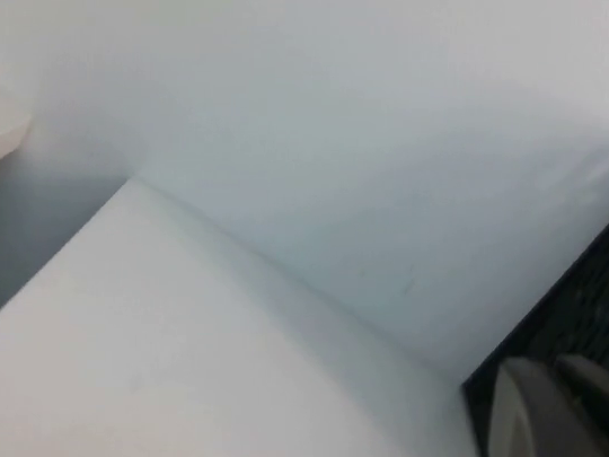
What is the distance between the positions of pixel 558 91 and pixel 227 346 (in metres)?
0.322

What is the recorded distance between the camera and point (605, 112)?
54.9 centimetres

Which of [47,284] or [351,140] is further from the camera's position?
[351,140]

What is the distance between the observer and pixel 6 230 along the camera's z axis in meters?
0.602

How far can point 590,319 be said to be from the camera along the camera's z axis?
21.32 inches

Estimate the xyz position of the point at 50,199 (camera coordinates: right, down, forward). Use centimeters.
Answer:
(-22.2, -2.6, 58.9)

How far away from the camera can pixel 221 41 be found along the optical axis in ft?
1.739

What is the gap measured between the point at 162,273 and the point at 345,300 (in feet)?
0.653

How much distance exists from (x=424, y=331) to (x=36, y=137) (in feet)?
1.258

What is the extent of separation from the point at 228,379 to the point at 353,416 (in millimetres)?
113

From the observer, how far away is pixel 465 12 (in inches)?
20.42

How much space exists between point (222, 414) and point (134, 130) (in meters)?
0.265

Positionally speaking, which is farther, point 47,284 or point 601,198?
point 601,198

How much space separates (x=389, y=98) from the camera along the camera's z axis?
54.7 centimetres

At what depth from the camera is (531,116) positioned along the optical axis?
55.0 centimetres

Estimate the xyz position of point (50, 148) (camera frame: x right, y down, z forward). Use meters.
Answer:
(-0.214, -0.068, 0.570)

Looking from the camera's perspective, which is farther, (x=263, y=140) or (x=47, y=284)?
(x=263, y=140)

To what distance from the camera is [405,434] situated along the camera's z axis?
0.525 m

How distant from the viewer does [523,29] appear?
52.4cm

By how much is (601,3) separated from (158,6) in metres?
0.330

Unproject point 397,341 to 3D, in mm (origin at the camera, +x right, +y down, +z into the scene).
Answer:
(87, 106, 641)
